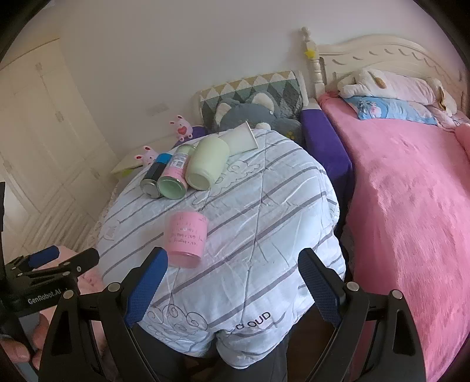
**As seen in the frame, should the grey cat plush be carried up or down to reach the pink cup?
1. down
2. up**
1. down

**For the pink cup, the stationary target, which direction must the grey cat plush be moved horizontally in the image?
1. right
2. left**
2. left

**How does the pink cup compare with the grey cat plush in distance from the camera? Select closer or farther.
1. farther
2. closer**
2. closer

**Does the pink cup come in narrower than 1 in?
1. No
2. Yes**
1. No

